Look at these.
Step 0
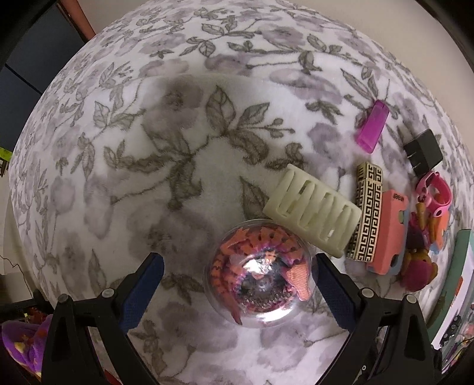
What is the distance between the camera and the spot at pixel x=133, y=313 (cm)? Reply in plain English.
Relative to the camera, the spot at pixel x=133, y=313 sits at a depth of 6.5 cm.
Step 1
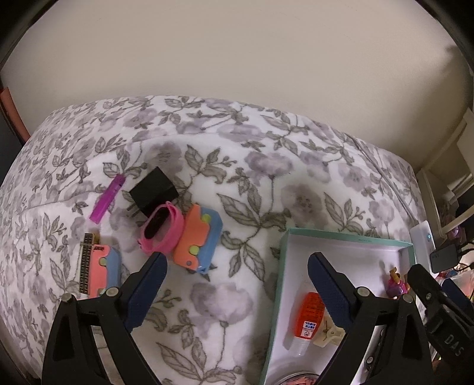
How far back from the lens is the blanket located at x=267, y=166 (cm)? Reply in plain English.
In camera coordinates, the blanket located at x=267, y=166 has a depth of 25.8 cm.
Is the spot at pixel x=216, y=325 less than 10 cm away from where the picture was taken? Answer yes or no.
No.
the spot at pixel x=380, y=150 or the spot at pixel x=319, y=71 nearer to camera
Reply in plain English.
Checking the spot at pixel x=380, y=150 against the spot at pixel x=319, y=71, the one with less depth is the spot at pixel x=319, y=71.
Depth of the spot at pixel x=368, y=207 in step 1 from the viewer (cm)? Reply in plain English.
The spot at pixel x=368, y=207 in step 1 appears at a camera distance of 24.0 cm.
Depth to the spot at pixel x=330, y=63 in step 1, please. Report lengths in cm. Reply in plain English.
The z-distance from the camera to the spot at pixel x=330, y=63 in step 1 is 22.9 cm.
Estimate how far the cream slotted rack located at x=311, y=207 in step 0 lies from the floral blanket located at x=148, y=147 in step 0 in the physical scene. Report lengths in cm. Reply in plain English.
The floral blanket located at x=148, y=147 in step 0 and the cream slotted rack located at x=311, y=207 in step 0 are 13.7 cm apart.
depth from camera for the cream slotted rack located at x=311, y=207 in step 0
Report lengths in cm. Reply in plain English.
The cream slotted rack located at x=311, y=207 in step 0 sits 8.6 cm from the camera.
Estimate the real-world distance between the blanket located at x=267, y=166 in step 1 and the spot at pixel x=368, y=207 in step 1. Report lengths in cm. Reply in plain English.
From the blanket located at x=267, y=166 in step 1 to the spot at pixel x=368, y=207 in step 1 it is 18.2 cm.
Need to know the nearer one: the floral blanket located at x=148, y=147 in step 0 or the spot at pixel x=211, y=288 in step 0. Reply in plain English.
Weighing the floral blanket located at x=148, y=147 in step 0 against the spot at pixel x=211, y=288 in step 0 for camera distance, the nearer is the spot at pixel x=211, y=288 in step 0.
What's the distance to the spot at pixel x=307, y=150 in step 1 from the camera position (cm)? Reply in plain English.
Seen from the camera, the spot at pixel x=307, y=150 in step 1 lies at a depth of 28.2 cm.
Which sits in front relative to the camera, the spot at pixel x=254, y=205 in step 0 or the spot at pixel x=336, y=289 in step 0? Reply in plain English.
Weighing the spot at pixel x=254, y=205 in step 0 against the spot at pixel x=336, y=289 in step 0 for camera distance, the nearer is the spot at pixel x=336, y=289 in step 0.
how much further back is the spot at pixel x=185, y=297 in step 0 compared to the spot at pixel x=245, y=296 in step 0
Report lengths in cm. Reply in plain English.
Along the optical axis, the spot at pixel x=185, y=297 in step 0 lies beyond the spot at pixel x=245, y=296 in step 0 by 2.8 cm.
